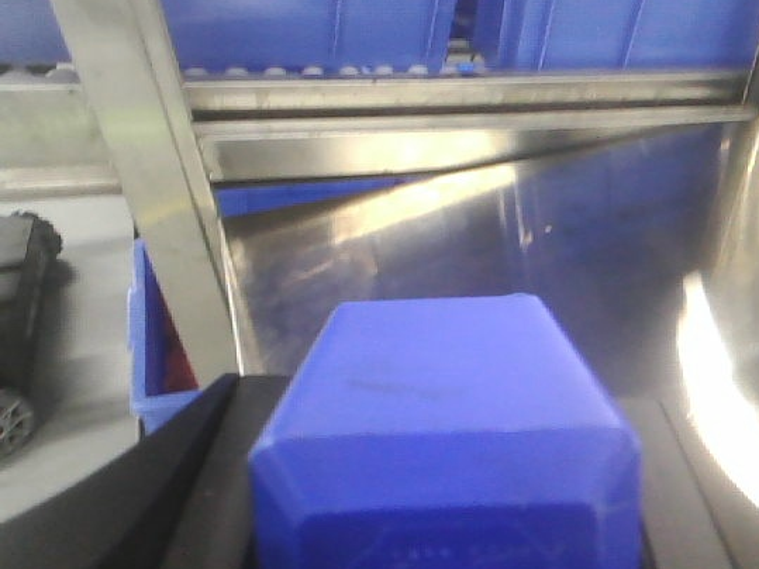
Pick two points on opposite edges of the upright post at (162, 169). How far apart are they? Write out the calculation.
Physical size ≈ 6.1 cm
Endpoints: (122, 184), (200, 156)
Size in pixels = √((200 − 122)² + (184 − 156)²) = 83 px
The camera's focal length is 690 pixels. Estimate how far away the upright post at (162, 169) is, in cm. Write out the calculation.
Distance = focal length × physical size / size in pixels = 690 × 6.1 / 83 = 50.7 cm
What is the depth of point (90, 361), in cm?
145.3
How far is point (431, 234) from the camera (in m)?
0.570
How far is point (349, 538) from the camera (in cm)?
7.1
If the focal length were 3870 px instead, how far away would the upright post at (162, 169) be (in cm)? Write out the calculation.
Distance = focal length × physical size / size in pixels = 3870 × 6.1 / 83 = 284.4 cm
